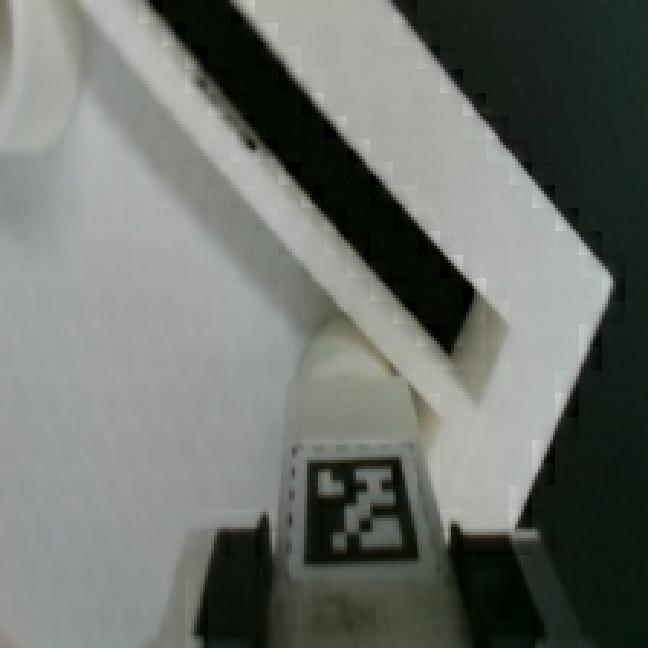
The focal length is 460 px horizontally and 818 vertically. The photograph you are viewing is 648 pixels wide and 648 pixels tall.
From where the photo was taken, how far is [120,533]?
0.507ft

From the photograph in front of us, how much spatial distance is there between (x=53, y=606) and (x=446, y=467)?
0.136 meters

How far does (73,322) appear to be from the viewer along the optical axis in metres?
0.146

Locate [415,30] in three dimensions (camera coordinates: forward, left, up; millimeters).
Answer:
(139, -26, 49)

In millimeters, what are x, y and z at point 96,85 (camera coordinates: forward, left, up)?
(138, 69, 39)

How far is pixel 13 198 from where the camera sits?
0.463 feet

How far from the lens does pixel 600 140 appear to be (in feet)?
0.464

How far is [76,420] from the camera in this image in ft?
0.492

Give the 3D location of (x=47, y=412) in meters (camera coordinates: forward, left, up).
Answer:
(0.150, 0.092, -0.017)

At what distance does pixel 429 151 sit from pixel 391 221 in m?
0.028

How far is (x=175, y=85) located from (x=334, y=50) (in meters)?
0.041

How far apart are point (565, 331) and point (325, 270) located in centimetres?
6.4

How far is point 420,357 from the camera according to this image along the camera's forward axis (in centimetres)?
12.2

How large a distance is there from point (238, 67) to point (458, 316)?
80 millimetres

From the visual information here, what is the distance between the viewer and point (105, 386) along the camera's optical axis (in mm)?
149

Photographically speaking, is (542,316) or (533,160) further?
(533,160)

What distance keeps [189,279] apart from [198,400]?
2.2 cm

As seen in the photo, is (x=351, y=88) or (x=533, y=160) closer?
(x=351, y=88)

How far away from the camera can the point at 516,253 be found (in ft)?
0.388

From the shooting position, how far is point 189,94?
0.117 meters

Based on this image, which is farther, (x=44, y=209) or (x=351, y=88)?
(x=44, y=209)
